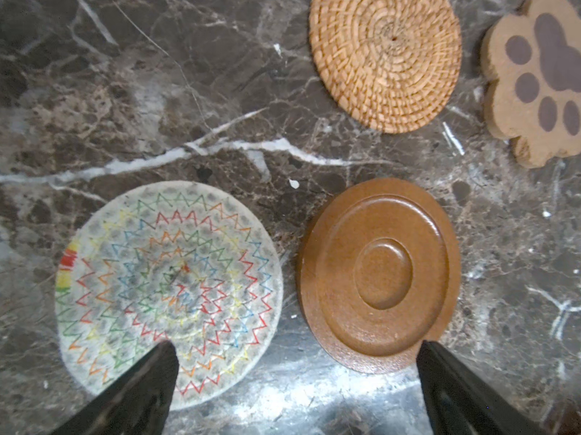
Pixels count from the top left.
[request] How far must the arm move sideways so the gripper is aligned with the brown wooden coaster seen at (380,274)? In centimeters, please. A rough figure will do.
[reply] 5 right
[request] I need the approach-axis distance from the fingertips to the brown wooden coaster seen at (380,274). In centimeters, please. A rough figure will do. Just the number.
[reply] 6
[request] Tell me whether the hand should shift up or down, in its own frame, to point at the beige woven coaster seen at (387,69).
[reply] up
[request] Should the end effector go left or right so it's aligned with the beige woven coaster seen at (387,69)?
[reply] right
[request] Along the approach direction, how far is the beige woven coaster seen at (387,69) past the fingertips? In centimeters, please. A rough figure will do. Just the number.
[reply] 11
